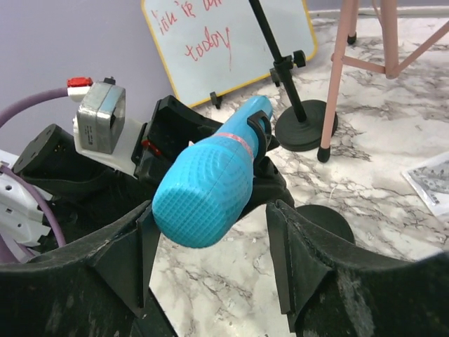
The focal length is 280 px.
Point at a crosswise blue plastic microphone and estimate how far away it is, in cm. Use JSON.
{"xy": [203, 193], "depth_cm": 11.5}
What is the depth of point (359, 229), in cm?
35.7
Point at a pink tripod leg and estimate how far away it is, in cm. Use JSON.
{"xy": [331, 96], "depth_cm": 38.0}
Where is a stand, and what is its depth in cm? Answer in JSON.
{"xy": [298, 130], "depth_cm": 48.0}
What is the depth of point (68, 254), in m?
0.078
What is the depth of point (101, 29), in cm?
65.7
